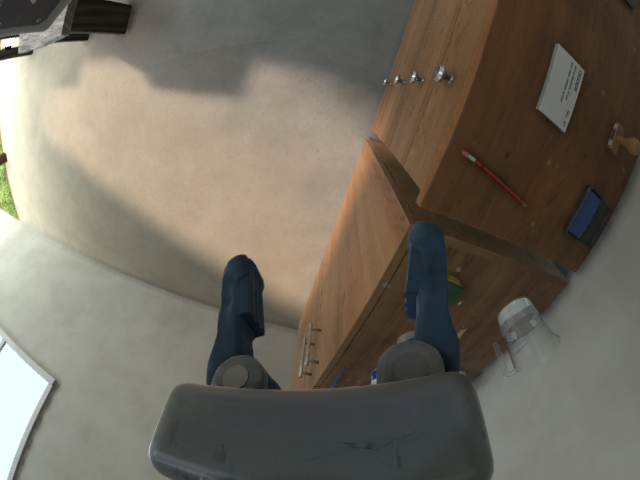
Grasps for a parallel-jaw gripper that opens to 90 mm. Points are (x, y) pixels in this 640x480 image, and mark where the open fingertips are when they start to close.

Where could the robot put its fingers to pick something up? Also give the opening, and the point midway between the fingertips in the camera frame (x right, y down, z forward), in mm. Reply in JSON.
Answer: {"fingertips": [[498, 195], [510, 177]], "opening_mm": 37, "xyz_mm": [294, -85, 329]}

